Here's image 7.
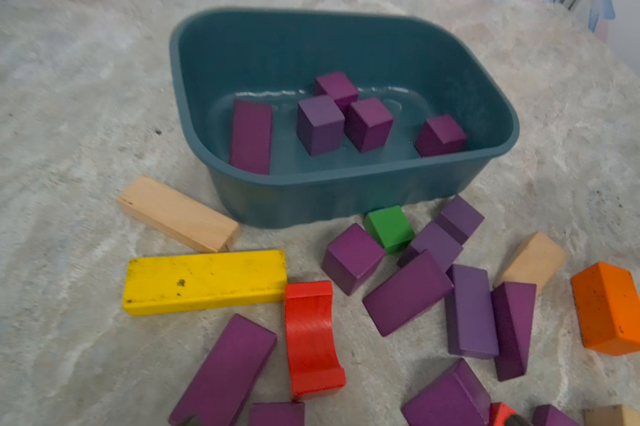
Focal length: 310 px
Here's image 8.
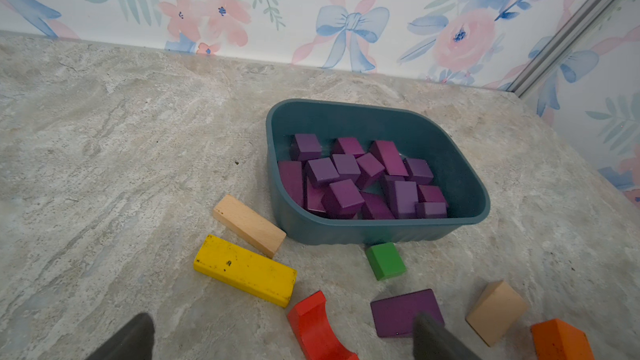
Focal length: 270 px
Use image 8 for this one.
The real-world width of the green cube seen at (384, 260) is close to 3 centimeters.
